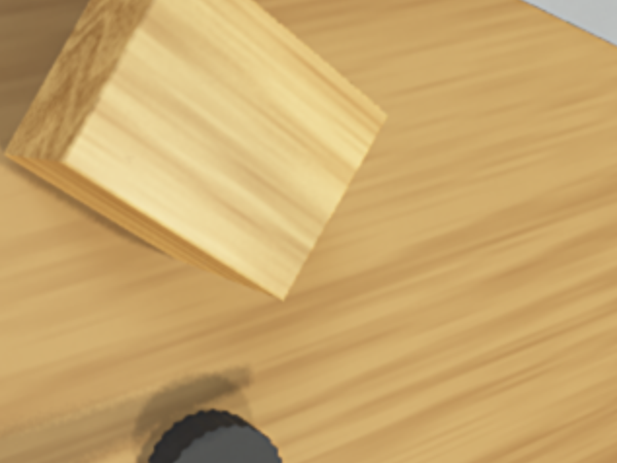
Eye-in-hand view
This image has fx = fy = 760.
From the camera, how far is the spot at [217, 2]? Give it in inches. A rough figure will do. Number only.
5
By how much does the camera's distance to the spot at [563, 45] exceed its distance to the spot at [181, 195]? Give it in inches. A rough figure will do. Number only.
4
Let me know the depth of the block at [199, 123]. Give it in inches. A rough figure will do. Number only.
5
From the camera's viewpoint, is the spot at [127, 253] closer in than the spot at [226, 228]?
nope
At what distance from the camera does the spot at [47, 279] appear? Give it in inches. A rough figure will do. Number only.
6
please estimate depth for the spot at [72, 286]
Give it in inches. A rough figure will do. Number only.
6
